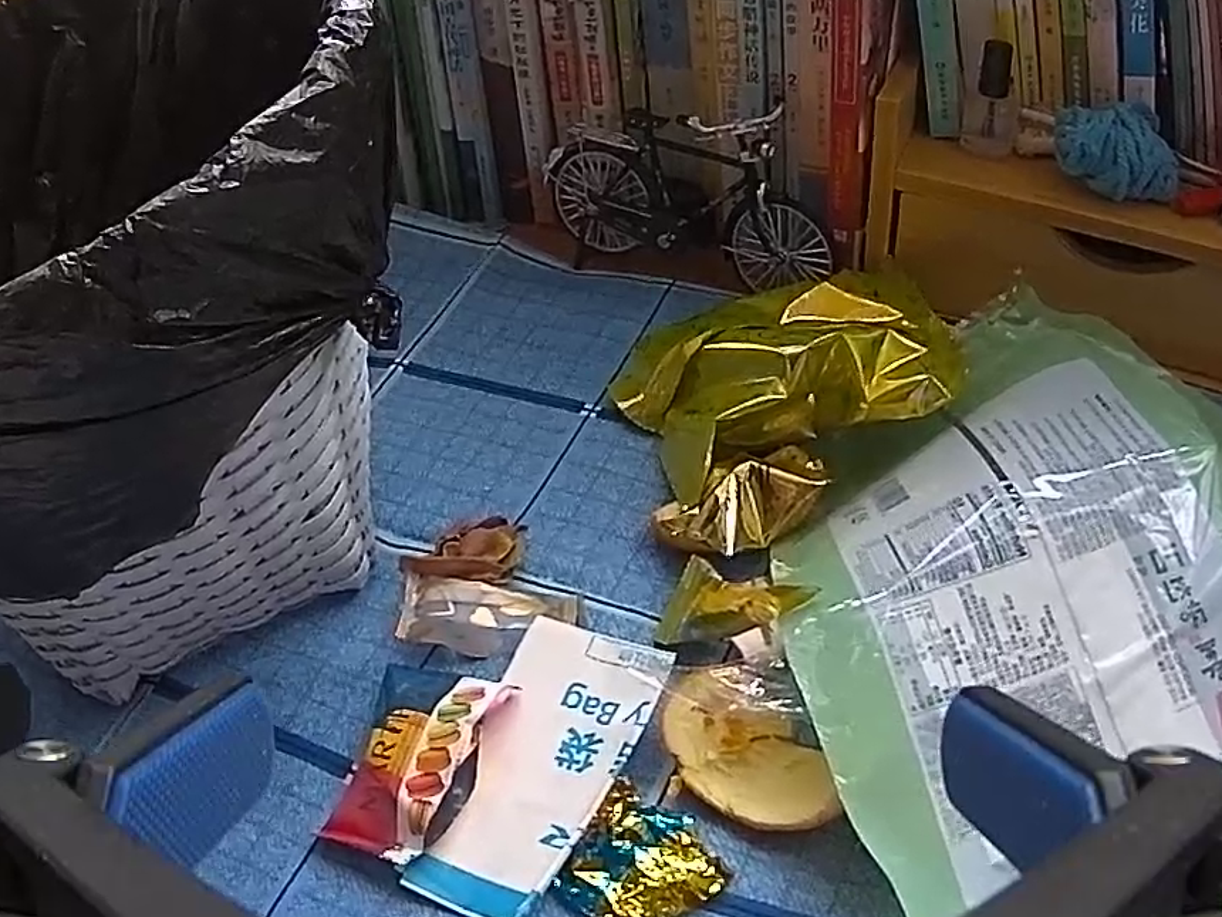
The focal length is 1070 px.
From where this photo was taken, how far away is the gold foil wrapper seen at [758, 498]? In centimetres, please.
43.8 cm
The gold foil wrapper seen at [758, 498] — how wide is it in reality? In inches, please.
1.4 in
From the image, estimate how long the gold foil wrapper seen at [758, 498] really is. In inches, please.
2.9 in
